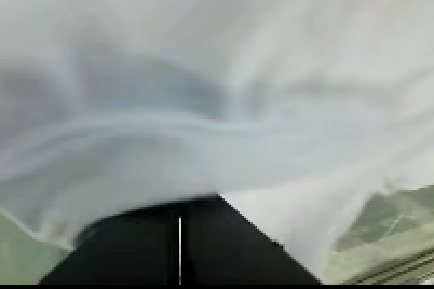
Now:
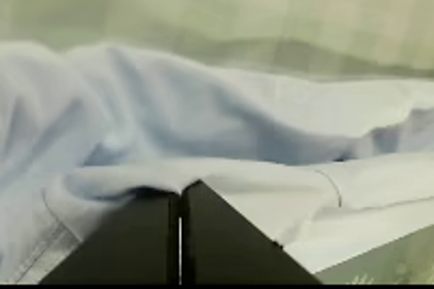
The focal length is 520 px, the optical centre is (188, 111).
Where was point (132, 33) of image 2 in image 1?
out of view
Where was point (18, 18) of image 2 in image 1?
out of view
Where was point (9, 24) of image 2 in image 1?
out of view
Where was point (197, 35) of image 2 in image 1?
out of view
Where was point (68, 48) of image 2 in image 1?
out of view
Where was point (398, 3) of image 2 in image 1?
out of view
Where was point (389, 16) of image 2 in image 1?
out of view
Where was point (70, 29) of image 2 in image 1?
out of view
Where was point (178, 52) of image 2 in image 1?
out of view
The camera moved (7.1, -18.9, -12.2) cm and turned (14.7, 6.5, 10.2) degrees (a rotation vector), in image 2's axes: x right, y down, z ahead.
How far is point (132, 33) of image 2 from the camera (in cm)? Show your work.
Same point in image 1: out of view, so can't triangulate
Depth by eye ≈ 22.6 cm
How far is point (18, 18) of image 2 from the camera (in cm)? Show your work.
Same point in image 1: out of view, so can't triangulate
Depth by eye ≈ 19.0 cm
